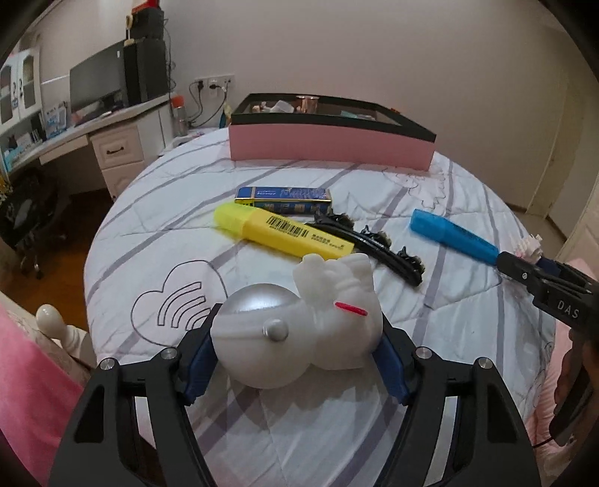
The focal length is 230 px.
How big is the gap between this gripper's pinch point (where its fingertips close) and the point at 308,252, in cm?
3.6

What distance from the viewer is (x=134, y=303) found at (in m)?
0.11

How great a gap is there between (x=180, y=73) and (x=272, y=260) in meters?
1.50

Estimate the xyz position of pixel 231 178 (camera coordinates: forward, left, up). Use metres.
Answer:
(0.224, 0.064, 0.070)

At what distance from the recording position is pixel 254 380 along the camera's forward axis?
0.07 m

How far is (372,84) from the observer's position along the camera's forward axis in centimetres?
112.2

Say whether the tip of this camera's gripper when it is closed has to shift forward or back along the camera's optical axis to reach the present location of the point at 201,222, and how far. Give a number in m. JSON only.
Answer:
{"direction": "forward", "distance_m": 0.039}

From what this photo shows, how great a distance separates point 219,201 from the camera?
192mm

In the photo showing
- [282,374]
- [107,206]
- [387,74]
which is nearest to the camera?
[282,374]

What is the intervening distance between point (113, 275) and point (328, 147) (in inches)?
10.26

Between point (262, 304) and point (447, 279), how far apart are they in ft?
0.45

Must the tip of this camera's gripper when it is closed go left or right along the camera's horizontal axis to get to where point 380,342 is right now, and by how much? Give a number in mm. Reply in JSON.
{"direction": "right", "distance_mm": 36}

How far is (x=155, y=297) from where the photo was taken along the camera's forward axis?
118 mm

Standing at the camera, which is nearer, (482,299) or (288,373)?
(288,373)

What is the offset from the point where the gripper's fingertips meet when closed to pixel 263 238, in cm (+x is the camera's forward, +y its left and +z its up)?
(2.2, 2.0, 4.0)

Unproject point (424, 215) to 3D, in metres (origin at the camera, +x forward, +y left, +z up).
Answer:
(0.177, -0.114, 0.027)

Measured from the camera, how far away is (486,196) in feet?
0.83

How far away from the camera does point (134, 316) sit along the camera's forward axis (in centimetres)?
10.7

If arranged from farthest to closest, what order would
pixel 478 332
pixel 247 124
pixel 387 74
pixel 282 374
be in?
1. pixel 387 74
2. pixel 247 124
3. pixel 478 332
4. pixel 282 374

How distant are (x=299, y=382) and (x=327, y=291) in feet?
0.15

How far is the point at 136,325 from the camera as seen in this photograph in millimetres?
103

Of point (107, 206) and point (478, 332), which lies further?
point (107, 206)

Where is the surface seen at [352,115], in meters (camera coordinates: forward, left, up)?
(0.344, -0.100, 0.225)

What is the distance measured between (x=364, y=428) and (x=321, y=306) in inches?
2.44

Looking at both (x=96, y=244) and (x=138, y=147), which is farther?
(x=138, y=147)

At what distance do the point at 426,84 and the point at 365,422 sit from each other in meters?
1.77

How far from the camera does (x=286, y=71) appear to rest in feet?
3.48
